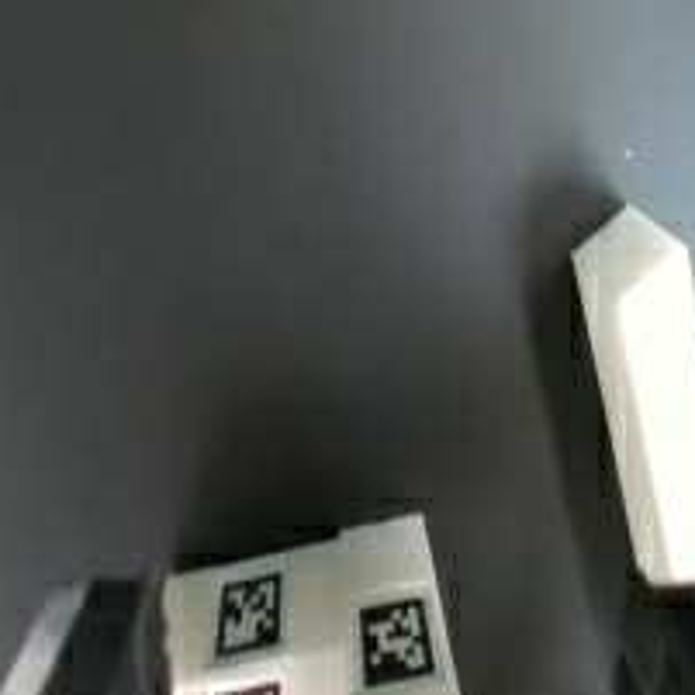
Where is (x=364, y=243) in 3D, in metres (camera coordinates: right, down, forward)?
(0.006, -0.019, 0.175)

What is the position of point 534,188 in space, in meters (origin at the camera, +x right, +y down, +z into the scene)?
(0.060, -0.029, 0.174)

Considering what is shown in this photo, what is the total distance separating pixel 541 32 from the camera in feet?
0.541

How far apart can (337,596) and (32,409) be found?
4.13 inches

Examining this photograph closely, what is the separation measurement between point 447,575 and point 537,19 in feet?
0.367

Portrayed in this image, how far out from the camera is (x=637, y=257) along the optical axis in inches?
6.22

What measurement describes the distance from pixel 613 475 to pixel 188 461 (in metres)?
0.151

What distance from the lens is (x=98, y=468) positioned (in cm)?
18.6

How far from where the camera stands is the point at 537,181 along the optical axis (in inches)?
6.85

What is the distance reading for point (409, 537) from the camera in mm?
189

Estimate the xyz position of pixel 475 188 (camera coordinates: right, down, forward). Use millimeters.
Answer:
(41, -29, 173)

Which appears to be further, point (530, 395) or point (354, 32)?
point (530, 395)

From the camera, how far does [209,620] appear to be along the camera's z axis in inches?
7.09

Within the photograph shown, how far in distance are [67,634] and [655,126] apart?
178 mm

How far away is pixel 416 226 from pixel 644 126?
7.4cm

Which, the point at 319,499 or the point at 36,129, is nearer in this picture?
the point at 36,129

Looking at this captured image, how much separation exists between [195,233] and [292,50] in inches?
1.74

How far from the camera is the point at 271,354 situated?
0.594 feet

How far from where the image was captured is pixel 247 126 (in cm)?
16.6

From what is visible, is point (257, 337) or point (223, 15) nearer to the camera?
point (223, 15)

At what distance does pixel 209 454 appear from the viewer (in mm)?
187
